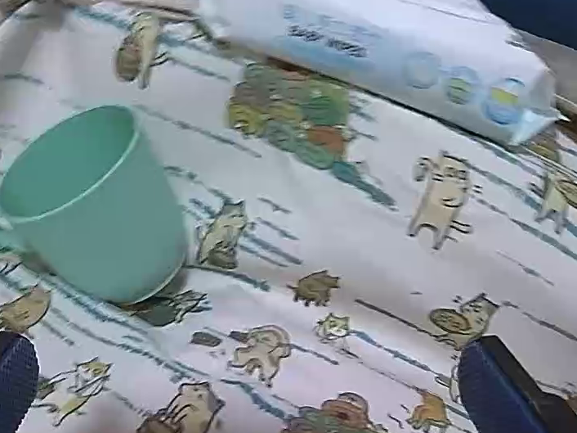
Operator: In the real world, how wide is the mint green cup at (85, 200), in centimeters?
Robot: 11.7 cm
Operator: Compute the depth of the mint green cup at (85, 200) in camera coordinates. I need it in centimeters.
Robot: 22.8 cm
